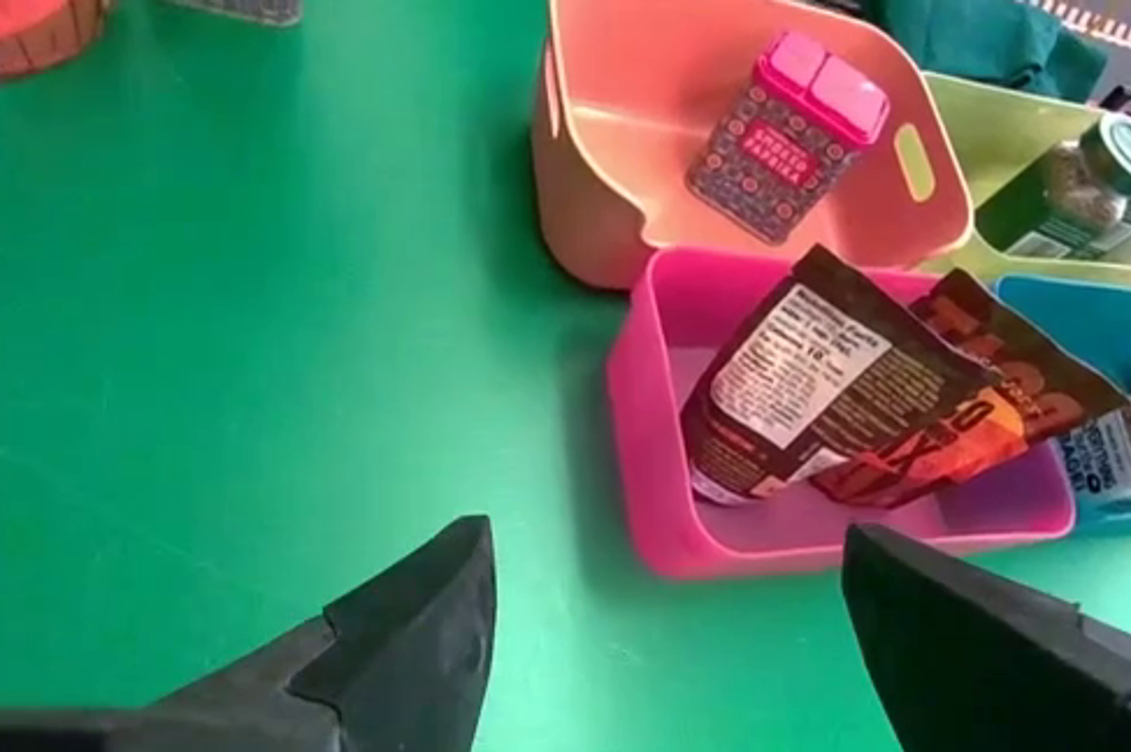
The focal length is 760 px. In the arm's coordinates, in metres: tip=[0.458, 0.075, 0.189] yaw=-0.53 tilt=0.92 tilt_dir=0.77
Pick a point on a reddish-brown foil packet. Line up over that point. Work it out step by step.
Reddish-brown foil packet: at (869, 384)
Going straight down, the gripper lands at: (468, 721)
Offset right in the picture ≈ 0.117 m
Offset up in the picture ≈ 0.108 m
Picture right, in the arm's axes = (cos(yaw), sin(yaw)) = (cos(-0.53), sin(-0.53)) = (0.863, -0.506)
Picture up, in the arm's axes = (-sin(yaw), cos(yaw)) = (0.506, 0.863)
Move = offset right × picture right + offset up × picture up = 0.117 × (0.863, -0.506) + 0.108 × (0.506, 0.863) = (0.156, 0.034) m
Target = tip + move = (0.458, 0.075) + (0.156, 0.034) = (0.614, 0.109) m
Distance to move = √(0.156² + 0.034²) = 0.160 m
Lined up before moving (within 0.02 m)? 0.160 ≥ 0.02, so no
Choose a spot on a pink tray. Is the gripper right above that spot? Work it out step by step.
Pink tray: at (663, 442)
Going straight down, the gripper lands at: (468, 721)
Offset right in the picture ≈ 0.052 m
Offset up in the picture ≈ 0.091 m
Picture right, in the arm's axes = (cos(yaw), sin(yaw)) = (cos(-0.53), sin(-0.53)) = (0.863, -0.506)
Picture up, in the arm's axes = (-sin(yaw), cos(yaw)) = (0.506, 0.863)
Move = offset right × picture right + offset up × picture up = 0.052 × (0.863, -0.506) + 0.091 × (0.506, 0.863) = (0.091, 0.052) m
Target = tip + move = (0.458, 0.075) + (0.091, 0.052) = (0.549, 0.127) m
Distance to move = √(0.091² + 0.052²) = 0.105 m
Lined up (within 0.02 m)? 0.105 ≥ 0.02, so no
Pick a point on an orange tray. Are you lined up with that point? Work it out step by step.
Orange tray: at (625, 198)
Going straight down, the gripper lands at: (468, 721)
Offset right in the picture ≈ 0.028 m
Offset up in the picture ≈ 0.176 m
Picture right, in the arm's axes = (cos(yaw), sin(yaw)) = (cos(-0.53), sin(-0.53)) = (0.863, -0.506)
Picture up, in the arm's axes = (-sin(yaw), cos(yaw)) = (0.506, 0.863)
Move = offset right × picture right + offset up × picture up = 0.028 × (0.863, -0.506) + 0.176 × (0.506, 0.863) = (0.113, 0.138) m
Target = tip + move = (0.458, 0.075) + (0.113, 0.138) = (0.571, 0.213) m
Distance to move = √(0.113² + 0.138²) = 0.178 m
Lined up (within 0.02 m)? 0.178 ≥ 0.02, so no
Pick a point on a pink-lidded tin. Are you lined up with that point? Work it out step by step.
Pink-lidded tin: at (786, 128)
Going straight down, the gripper lands at: (468, 721)
Offset right in the picture ≈ 0.110 m
Offset up in the picture ≈ 0.257 m
Picture right, in the arm's axes = (cos(yaw), sin(yaw)) = (cos(-0.53), sin(-0.53)) = (0.863, -0.506)
Picture up, in the arm's axes = (-sin(yaw), cos(yaw)) = (0.506, 0.863)
Move = offset right × picture right + offset up × picture up = 0.110 × (0.863, -0.506) + 0.257 × (0.506, 0.863) = (0.225, 0.166) m
Target = tip + move = (0.458, 0.075) + (0.225, 0.166) = (0.683, 0.241) m
Distance to move = √(0.225² + 0.166²) = 0.280 m
Lined up (within 0.02 m)? 0.280 ≥ 0.02, so no
